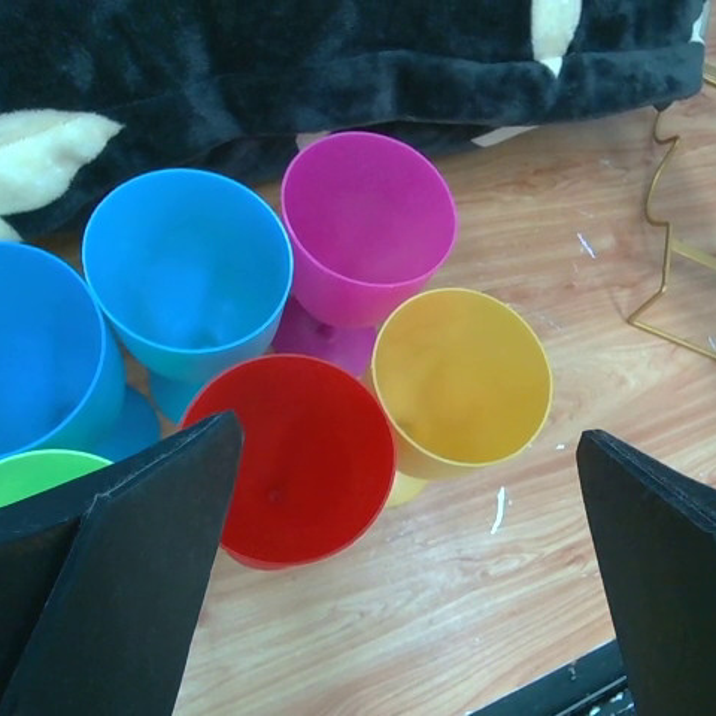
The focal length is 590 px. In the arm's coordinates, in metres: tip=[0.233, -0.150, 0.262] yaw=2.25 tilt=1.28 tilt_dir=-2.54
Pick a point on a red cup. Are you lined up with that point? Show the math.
Red cup: at (316, 466)
Spot straight below the gripper: (337, 506)
Error right in the image ≈ -0.007 m
Error up in the image ≈ 0.025 m
Image right, in the arm's axes = (cos(yaw), sin(yaw)) = (cos(2.25), sin(2.25)) = (-0.628, 0.778)
Image up, in the arm's axes = (-sin(yaw), cos(yaw)) = (-0.778, -0.628)
Move = error right × image right + error up × image up = -0.007 × (-0.628, 0.778) + 0.025 × (-0.778, -0.628) = (-0.015, -0.021) m
Goal = tip + move = (0.233, -0.150) + (-0.015, -0.021) = (0.218, -0.171) m
Length of the move = √((-0.015)² + (-0.021)²) = 0.026 m
Lined up (within 0.02 m)? 0.026 ≥ 0.02, so no
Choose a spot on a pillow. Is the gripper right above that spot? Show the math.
Pillow: at (58, 100)
Spot straight below the gripper: (337, 506)
Error right in the image ≈ -0.146 m
Error up in the image ≈ 0.169 m
Image right, in the arm's axes = (cos(yaw), sin(yaw)) = (cos(2.25), sin(2.25)) = (-0.628, 0.778)
Image up, in the arm's axes = (-sin(yaw), cos(yaw)) = (-0.778, -0.628)
Move = error right × image right + error up × image up = -0.146 × (-0.628, 0.778) + 0.169 × (-0.778, -0.628) = (-0.040, -0.220) m
Goal = tip + move = (0.233, -0.150) + (-0.040, -0.220) = (0.193, -0.370) m
Length of the move = √((-0.040)² + (-0.220)²) = 0.224 m
Lined up (within 0.02 m)? 0.224 ≥ 0.02, so no
